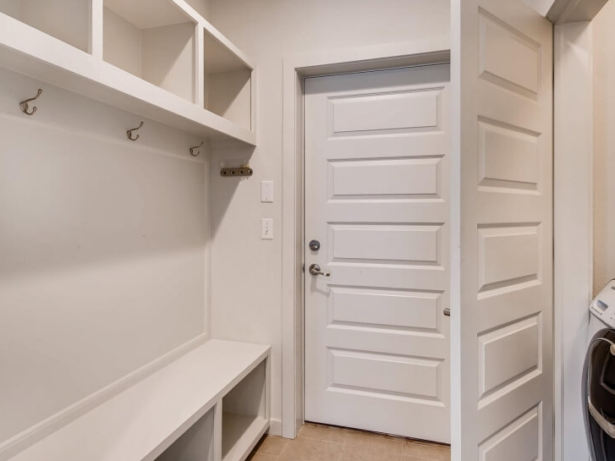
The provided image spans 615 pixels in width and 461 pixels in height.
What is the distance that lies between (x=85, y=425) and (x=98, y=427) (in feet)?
0.18

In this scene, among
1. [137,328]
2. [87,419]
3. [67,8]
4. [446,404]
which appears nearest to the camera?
[67,8]

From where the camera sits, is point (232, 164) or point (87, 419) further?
point (232, 164)

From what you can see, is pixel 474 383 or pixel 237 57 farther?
pixel 237 57

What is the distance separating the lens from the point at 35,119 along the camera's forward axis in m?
1.10

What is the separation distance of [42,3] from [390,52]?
4.72ft

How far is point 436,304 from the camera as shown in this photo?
180cm

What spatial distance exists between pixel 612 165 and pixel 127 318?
2134mm

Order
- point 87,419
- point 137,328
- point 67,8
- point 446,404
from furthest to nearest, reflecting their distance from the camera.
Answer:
1. point 446,404
2. point 137,328
3. point 87,419
4. point 67,8

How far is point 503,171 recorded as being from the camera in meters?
1.20

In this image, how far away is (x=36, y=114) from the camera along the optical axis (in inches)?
43.5

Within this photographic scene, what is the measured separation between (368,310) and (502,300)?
80 centimetres

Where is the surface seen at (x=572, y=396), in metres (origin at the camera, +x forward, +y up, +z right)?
(1.35, -0.68, 1.09)

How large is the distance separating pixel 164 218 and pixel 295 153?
0.78m

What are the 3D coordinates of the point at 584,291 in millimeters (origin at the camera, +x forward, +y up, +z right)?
(1333, -246, 1120)

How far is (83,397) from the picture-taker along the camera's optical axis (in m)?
1.27

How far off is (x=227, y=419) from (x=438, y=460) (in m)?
1.18

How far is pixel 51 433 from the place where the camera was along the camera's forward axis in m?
1.16

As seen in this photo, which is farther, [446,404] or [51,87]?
[446,404]

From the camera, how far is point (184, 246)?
1848 mm

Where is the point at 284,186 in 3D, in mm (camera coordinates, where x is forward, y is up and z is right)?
(1909, 252, -130)

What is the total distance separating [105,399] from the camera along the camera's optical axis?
1360mm

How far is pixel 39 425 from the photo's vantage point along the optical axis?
1125mm
